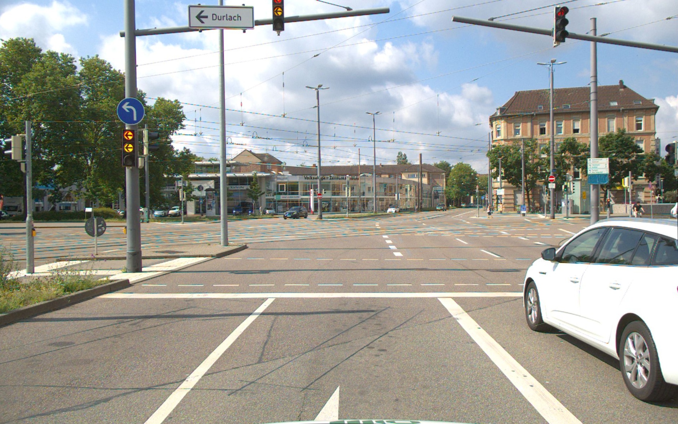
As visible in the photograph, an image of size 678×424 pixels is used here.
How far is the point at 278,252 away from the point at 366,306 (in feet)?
37.2

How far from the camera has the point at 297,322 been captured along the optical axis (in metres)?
7.79

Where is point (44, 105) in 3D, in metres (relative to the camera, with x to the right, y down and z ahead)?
(-32.43, -10.61, 61.59)

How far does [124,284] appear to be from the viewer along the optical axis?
425 inches

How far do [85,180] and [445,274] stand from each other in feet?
218

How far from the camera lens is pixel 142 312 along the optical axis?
327 inches

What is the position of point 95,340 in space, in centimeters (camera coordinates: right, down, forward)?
(-282, 143, 646)

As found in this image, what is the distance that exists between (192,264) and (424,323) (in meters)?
8.84

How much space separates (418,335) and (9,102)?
2817 inches

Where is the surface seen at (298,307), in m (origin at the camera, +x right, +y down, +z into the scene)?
(-0.71, 1.45, 8.79)

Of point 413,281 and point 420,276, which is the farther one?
point 420,276

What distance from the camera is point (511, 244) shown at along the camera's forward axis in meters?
24.2

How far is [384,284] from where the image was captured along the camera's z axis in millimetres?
11574

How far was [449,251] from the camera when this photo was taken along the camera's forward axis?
794 inches

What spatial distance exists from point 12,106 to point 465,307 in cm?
6775

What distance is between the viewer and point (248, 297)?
385 inches

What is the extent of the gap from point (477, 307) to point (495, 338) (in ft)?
6.77

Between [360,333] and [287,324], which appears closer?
[360,333]

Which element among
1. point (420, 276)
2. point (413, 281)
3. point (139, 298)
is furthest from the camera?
point (420, 276)

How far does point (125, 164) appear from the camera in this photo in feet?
226

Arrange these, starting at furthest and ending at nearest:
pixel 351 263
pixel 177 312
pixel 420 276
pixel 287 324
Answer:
pixel 351 263 > pixel 420 276 > pixel 177 312 > pixel 287 324

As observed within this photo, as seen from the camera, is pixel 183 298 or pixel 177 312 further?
pixel 183 298

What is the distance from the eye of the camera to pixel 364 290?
10788 mm
